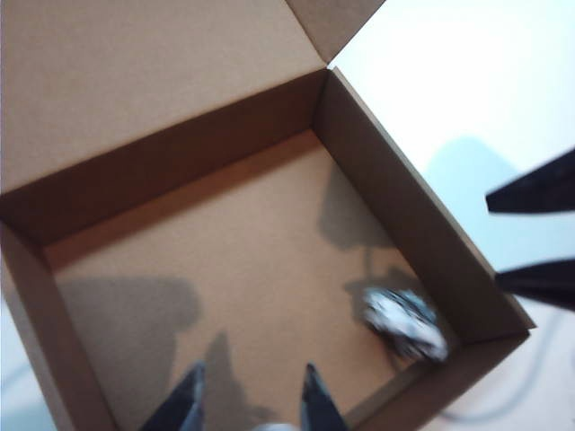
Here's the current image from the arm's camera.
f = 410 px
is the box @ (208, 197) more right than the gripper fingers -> No.
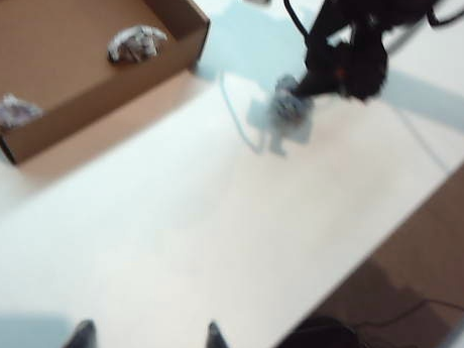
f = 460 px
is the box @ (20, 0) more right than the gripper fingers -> No.
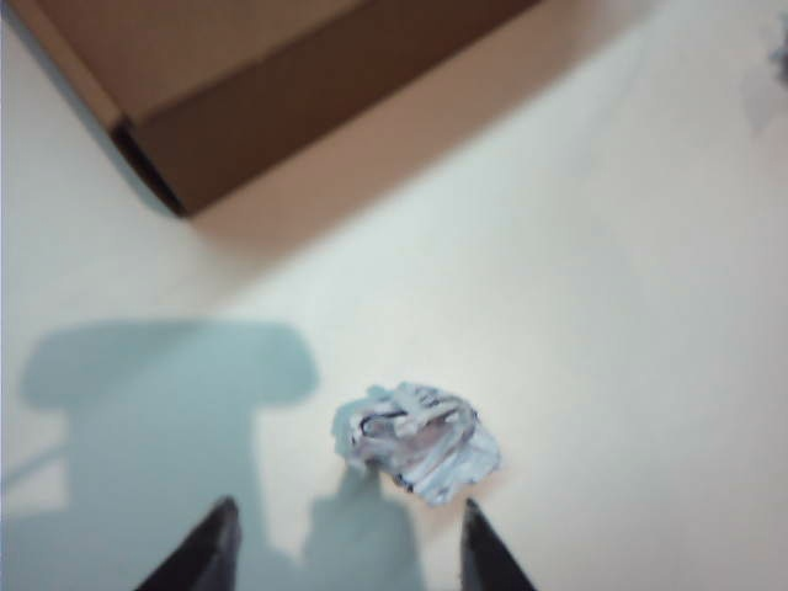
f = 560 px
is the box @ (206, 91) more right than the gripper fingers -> No.
